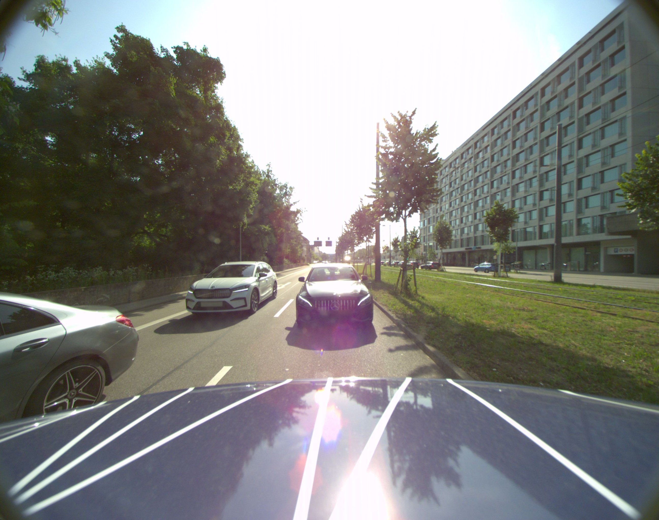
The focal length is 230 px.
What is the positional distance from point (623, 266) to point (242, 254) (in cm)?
4906

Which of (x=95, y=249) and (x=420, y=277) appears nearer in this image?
(x=95, y=249)

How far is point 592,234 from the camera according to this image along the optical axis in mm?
30580

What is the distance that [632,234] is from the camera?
26.5 m

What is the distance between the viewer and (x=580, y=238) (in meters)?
32.1

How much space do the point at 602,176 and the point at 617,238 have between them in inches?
330

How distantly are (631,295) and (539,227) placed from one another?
3660 cm

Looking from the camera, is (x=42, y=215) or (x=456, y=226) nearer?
(x=42, y=215)

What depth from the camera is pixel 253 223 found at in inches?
1038

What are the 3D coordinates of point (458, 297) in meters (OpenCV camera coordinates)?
(5.13, 1.40, 9.32)

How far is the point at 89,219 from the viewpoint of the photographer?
898 centimetres

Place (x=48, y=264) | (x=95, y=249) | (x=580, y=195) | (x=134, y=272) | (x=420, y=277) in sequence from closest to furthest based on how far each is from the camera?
(x=48, y=264) → (x=95, y=249) → (x=134, y=272) → (x=420, y=277) → (x=580, y=195)

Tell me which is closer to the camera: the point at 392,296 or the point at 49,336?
the point at 49,336

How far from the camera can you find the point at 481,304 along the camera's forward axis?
8.00 m

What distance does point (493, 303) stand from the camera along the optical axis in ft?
26.1

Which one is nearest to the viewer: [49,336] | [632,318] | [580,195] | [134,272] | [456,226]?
[49,336]

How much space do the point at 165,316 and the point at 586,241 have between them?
157 feet

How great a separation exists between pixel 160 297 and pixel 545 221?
51.0 metres

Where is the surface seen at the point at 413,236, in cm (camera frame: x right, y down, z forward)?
(1401, -441, 3905)

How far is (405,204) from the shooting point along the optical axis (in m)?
8.62

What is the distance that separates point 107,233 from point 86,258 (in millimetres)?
2256

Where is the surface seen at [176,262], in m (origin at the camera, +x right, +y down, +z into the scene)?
(-8.65, -0.02, 12.95)

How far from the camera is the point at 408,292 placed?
29.9 feet
